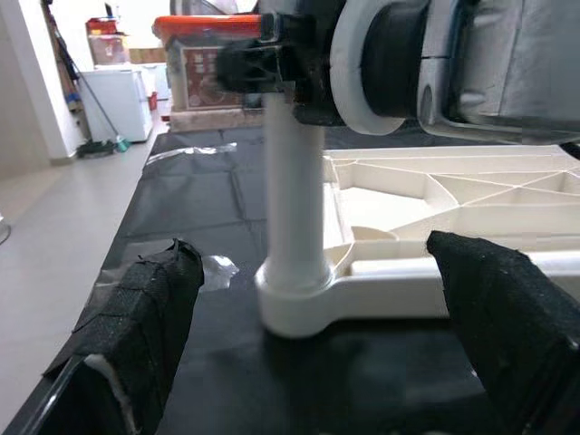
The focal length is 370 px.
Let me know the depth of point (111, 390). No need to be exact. 0.06 m
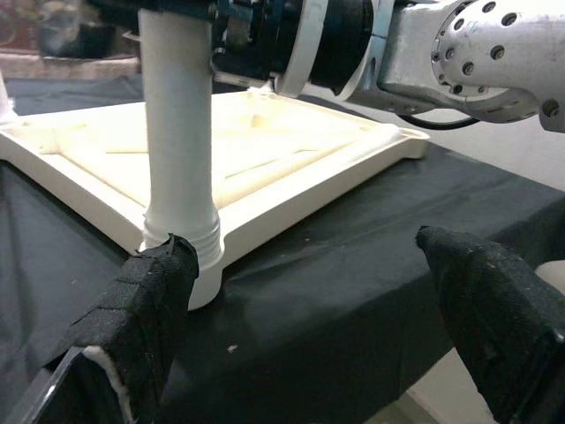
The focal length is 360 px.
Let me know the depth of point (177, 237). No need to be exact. 0.10 m
